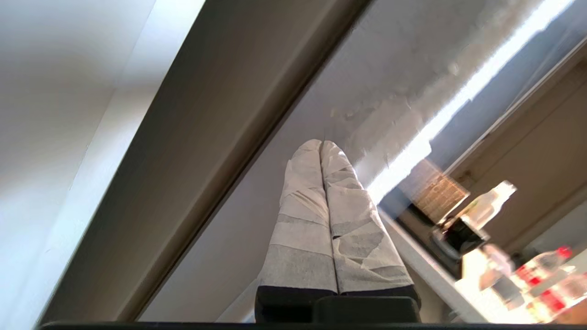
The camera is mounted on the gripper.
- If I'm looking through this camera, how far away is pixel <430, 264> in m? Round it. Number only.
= 0.71
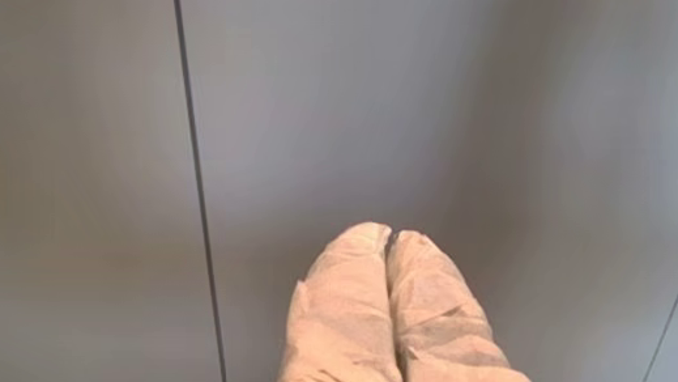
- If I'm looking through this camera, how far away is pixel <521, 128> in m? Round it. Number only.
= 0.74
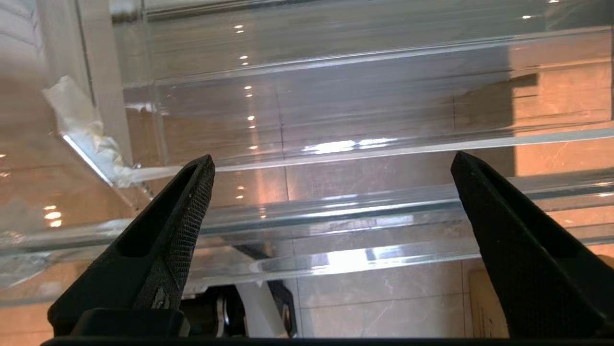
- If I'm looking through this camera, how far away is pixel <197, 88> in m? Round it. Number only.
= 0.34
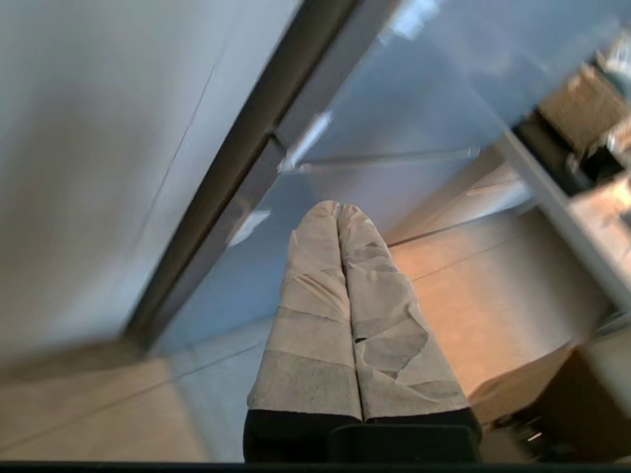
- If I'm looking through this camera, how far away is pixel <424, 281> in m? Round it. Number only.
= 1.91
